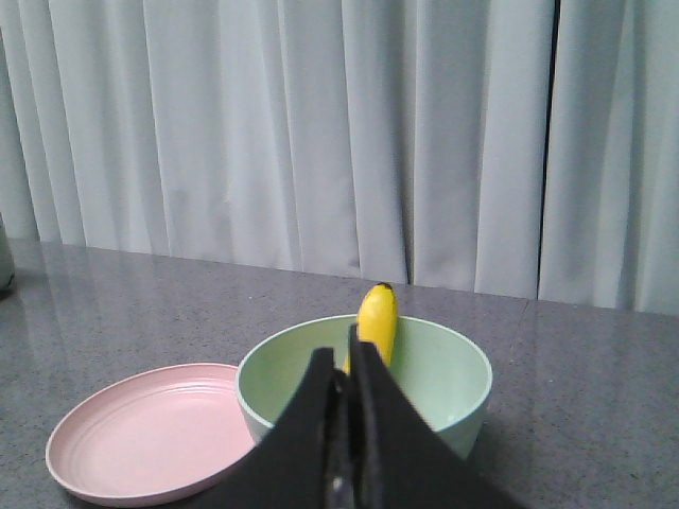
Question: farther from camera: the spot at pixel (302, 25) or the bowl at (435, 371)? Return JSON.
Answer: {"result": "spot at pixel (302, 25)"}

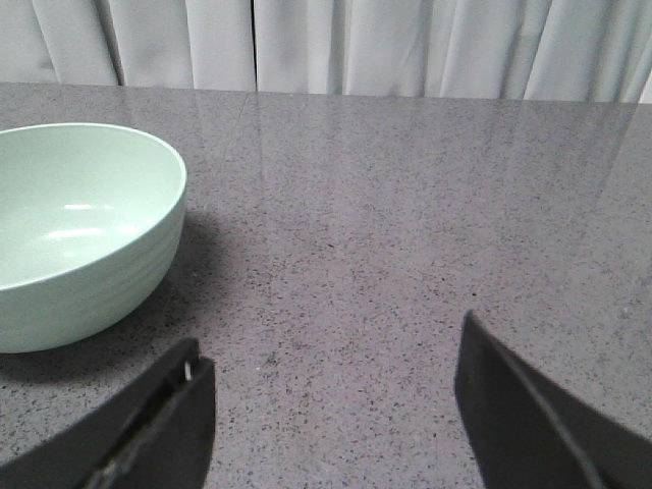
Question: farther from camera: the spot at pixel (278, 95) or the green bowl at (76, 229)? Return JSON.
Answer: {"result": "spot at pixel (278, 95)"}

